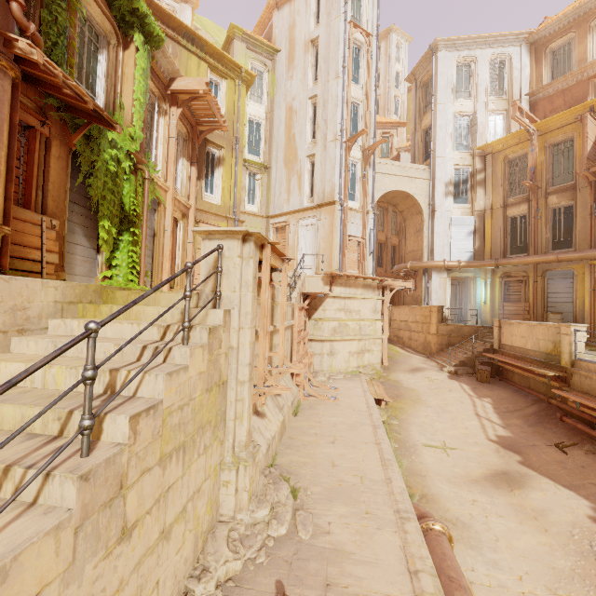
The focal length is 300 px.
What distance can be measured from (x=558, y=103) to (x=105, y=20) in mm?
25382

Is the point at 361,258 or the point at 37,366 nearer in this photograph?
the point at 37,366

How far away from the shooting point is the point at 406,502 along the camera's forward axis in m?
5.24

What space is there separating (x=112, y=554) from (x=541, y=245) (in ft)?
75.7

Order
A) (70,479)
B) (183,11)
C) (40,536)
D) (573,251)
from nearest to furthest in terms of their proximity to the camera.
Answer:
(40,536)
(70,479)
(573,251)
(183,11)

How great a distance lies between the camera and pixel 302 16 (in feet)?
66.7

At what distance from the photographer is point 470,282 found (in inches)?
826

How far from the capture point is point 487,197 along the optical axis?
20578 millimetres

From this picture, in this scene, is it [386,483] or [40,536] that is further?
[386,483]

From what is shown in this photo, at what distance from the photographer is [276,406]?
25.6ft

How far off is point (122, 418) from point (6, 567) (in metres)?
0.99

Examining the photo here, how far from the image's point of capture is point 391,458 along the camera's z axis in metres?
6.77

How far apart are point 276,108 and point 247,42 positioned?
4538 millimetres

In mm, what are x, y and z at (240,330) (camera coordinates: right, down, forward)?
(-917, 515, 4773)

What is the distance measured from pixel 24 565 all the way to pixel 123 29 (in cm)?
1301

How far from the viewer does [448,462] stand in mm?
8805

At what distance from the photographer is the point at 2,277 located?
364 centimetres

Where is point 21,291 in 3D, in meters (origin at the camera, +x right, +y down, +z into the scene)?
(-3.58, -0.09, 3.87)

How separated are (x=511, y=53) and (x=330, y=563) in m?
30.4

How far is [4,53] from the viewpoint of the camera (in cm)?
501

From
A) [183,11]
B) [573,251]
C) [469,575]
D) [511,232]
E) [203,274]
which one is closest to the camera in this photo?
[203,274]

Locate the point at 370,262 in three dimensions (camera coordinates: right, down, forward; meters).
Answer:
(4.63, -2.30, 19.12)

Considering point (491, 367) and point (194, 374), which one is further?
point (491, 367)
